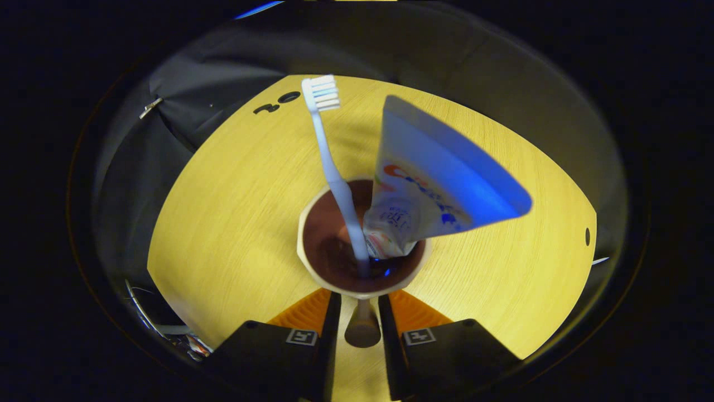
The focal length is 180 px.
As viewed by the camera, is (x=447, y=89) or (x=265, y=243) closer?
(x=265, y=243)

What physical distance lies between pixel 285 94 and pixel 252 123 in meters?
0.115

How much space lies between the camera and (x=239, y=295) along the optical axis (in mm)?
180

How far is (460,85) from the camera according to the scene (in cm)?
21.8

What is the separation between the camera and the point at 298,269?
0.627 feet

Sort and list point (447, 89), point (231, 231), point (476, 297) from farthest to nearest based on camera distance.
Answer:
point (447, 89) > point (231, 231) > point (476, 297)

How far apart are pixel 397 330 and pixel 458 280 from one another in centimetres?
14.5

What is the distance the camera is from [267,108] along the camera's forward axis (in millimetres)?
302

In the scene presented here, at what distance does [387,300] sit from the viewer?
0.356 ft

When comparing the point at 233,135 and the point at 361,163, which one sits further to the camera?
the point at 233,135

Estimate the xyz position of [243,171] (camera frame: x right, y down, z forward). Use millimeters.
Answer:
(-187, -64, 246)

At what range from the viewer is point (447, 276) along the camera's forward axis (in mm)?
176

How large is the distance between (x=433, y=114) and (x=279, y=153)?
10.87 inches

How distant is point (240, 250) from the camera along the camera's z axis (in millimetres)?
203

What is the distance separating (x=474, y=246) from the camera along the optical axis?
186 millimetres

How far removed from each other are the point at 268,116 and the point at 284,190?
210mm

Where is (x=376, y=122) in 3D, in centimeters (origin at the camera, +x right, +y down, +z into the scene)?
(3.0, -15.4, 26.2)

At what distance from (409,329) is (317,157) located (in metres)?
0.245

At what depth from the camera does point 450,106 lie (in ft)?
0.895

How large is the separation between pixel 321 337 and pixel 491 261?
224mm

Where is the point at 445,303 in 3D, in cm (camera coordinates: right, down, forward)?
(10.6, 13.2, 16.6)

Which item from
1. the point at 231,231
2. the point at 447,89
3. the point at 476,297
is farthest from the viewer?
the point at 447,89

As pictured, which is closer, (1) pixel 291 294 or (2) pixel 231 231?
(1) pixel 291 294
